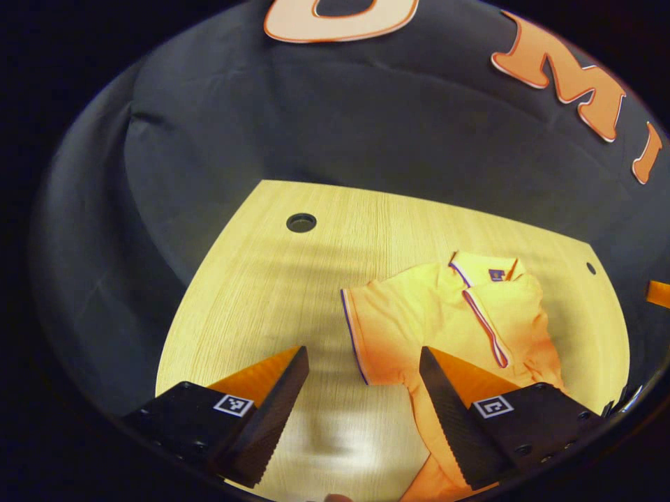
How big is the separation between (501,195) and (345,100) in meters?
0.433

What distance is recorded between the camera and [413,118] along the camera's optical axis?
0.333 meters

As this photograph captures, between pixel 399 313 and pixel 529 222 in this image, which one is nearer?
pixel 399 313

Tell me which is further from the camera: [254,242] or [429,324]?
[254,242]

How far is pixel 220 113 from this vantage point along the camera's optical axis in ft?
1.074

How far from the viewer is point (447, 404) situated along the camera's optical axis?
2.86 inches

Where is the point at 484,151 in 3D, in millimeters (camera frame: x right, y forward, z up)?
(312, 358, 251)

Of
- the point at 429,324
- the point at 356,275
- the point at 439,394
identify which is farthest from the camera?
the point at 356,275

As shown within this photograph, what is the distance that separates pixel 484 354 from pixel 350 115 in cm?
49.8

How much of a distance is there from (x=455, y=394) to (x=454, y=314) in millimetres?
248

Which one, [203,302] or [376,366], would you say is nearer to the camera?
[376,366]

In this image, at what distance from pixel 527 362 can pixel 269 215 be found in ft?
1.836

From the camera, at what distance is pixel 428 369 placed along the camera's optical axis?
116 millimetres

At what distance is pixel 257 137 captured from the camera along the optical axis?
15.56 inches

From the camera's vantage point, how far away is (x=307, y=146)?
1.342ft

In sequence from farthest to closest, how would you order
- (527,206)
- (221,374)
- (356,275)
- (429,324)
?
(527,206) > (356,275) > (429,324) > (221,374)

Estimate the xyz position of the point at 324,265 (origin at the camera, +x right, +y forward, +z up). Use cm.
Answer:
(-1.6, 35.5, -2.7)

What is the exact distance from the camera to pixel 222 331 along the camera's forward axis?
0.869 feet

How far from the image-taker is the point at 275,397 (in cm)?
8.1

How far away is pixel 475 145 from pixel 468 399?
49.9cm

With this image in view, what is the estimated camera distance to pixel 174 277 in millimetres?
564

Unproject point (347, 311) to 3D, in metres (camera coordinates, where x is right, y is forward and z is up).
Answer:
(0.015, 0.296, -0.094)

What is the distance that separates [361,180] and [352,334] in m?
0.362
